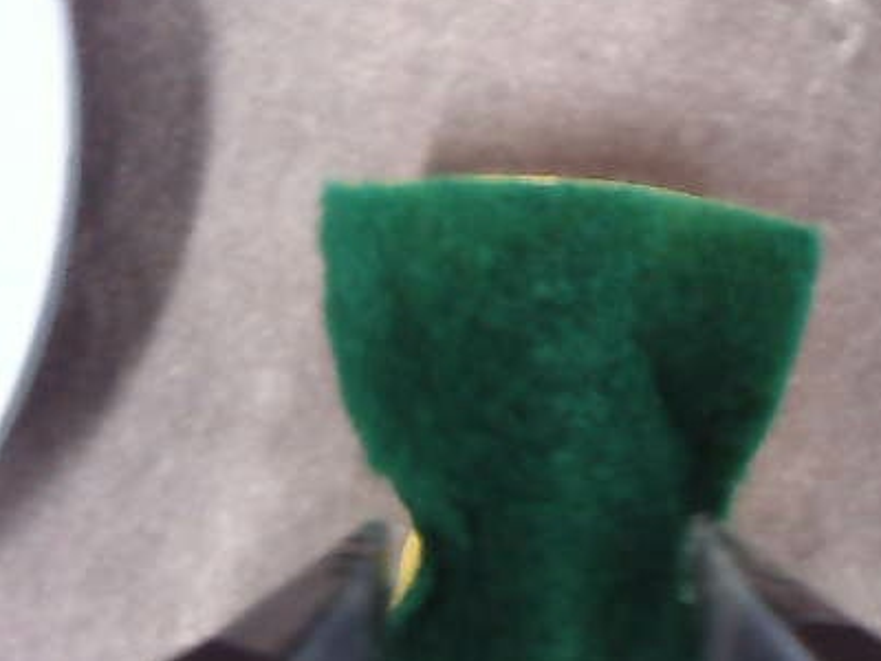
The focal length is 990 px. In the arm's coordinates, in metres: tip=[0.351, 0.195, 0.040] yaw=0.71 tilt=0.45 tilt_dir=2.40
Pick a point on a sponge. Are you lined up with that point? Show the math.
Sponge: at (562, 355)
Going straight down, the gripper lands at: (542, 545)
Error right in the picture ≈ 0.003 m
Error up in the picture ≈ 0.025 m
Picture right, in the arm's axes = (cos(yaw), sin(yaw)) = (cos(0.71), sin(0.71)) = (0.758, 0.652)
Picture up, in the arm's axes = (-sin(yaw), cos(yaw)) = (-0.652, 0.758)
Move = error right × picture right + error up × picture up = 0.003 × (0.758, 0.652) + 0.025 × (-0.652, 0.758) = (-0.014, 0.021) m
Goal = tip + move = (0.351, 0.195) + (-0.014, 0.021) = (0.337, 0.216) m
Distance to move = √((-0.014)² + 0.021²) = 0.025 m
Lined up (within 0.02 m)? 0.025 ≥ 0.02, so no
